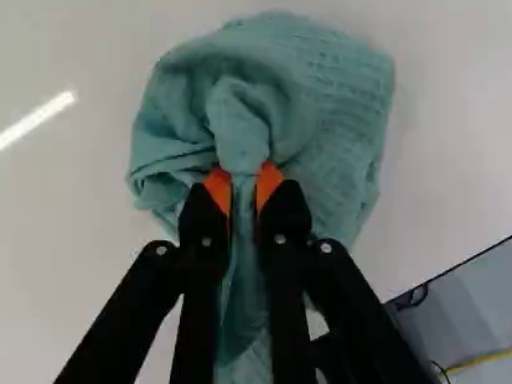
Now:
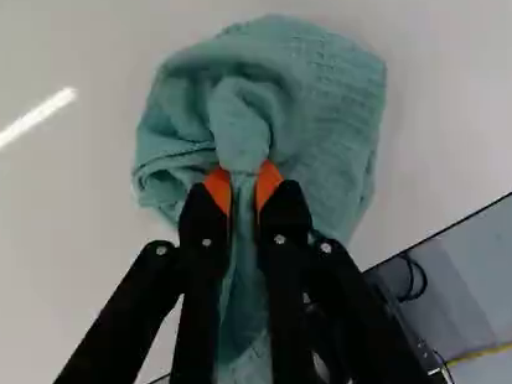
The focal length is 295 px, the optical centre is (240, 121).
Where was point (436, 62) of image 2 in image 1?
[440, 99]
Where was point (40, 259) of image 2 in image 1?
[32, 297]
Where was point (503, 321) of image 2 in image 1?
[505, 327]
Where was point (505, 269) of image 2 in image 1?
[506, 276]
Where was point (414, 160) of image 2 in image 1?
[417, 200]
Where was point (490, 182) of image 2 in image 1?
[495, 223]
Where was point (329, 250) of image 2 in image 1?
on the gripper
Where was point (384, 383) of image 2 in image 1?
on the gripper
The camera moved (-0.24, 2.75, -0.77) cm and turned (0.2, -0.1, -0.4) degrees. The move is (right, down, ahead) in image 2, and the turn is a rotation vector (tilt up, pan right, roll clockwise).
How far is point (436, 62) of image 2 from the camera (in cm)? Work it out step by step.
Same point in image 1: (440, 99)
Lens distortion: small
With the camera's turn undone = (440, 99) rotated by (-0.2, 0.1, 0.4) degrees = (441, 101)
Disparity in y = 101 - 62 = 39 px
Pixels from centre = 101 - 121 = -20 px
Depth = (focal length * move down - pixels from centre * move ahead) / disparity = (295 * 2.75 - (-20) * (-0.77)) / 39 = (811.25 - 15.4) / 39 = 795.85 / 39 = 20.4 cm
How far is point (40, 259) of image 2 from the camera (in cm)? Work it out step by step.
Same point in image 1: (32, 297)
Lens distortion: small
With the camera's turn undone = (32, 297) rotated by (-0.2, 0.1, 0.4) degrees = (31, 297)
Disparity in y = 297 - 259 = 38 px
Pixels from centre = 297 - 121 = 176 px
Depth = (focal length * move down - pixels from centre * move ahead) / disparity = (295 * 2.75 - 176 * (-0.77)) / 38 = (811.25 - (-135.52)) / 38 = 946.77 / 38 = 24.9 cm
